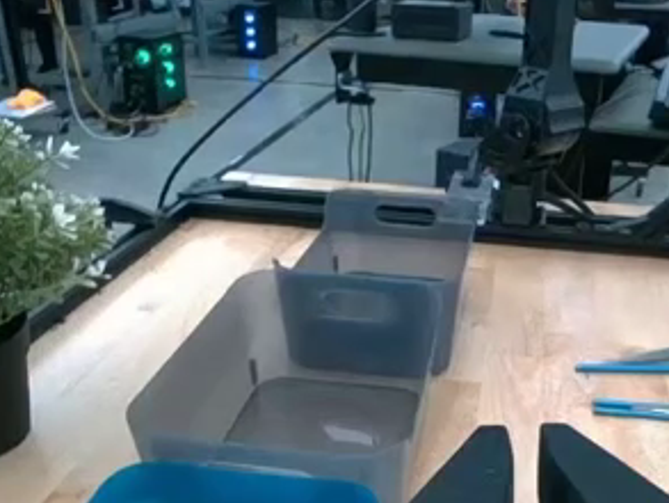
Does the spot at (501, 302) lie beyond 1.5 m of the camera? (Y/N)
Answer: N
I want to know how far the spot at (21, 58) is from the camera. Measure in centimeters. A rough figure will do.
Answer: 430 cm
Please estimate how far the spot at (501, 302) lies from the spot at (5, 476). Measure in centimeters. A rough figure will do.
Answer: 40 cm
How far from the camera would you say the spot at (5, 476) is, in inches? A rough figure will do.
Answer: 18 in
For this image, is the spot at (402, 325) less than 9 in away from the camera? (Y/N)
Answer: N
